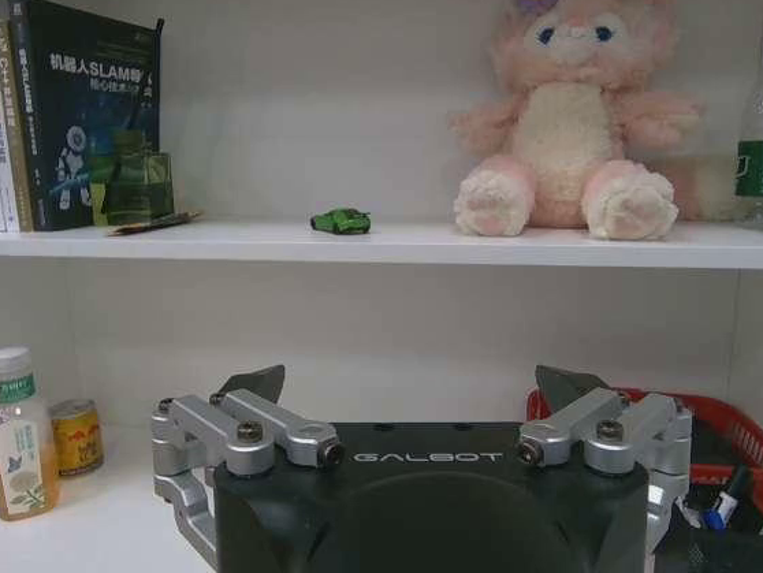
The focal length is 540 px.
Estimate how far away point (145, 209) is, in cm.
65.1
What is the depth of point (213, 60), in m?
0.738
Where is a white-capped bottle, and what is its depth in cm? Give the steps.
Position in the image: (28, 467)
Endpoints: (10, 347), (31, 514)
Size in the image = √((31 − 10)² + (514 − 347)²) = 168 px
Actual size ≈ 20.6 cm
Distance from the camera = focal length × actual size / size in the image = 540 × 20.6 / 168 = 66.2 cm
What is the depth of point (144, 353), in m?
0.843
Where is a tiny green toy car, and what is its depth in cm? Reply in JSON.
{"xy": [341, 220], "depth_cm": 54.2}
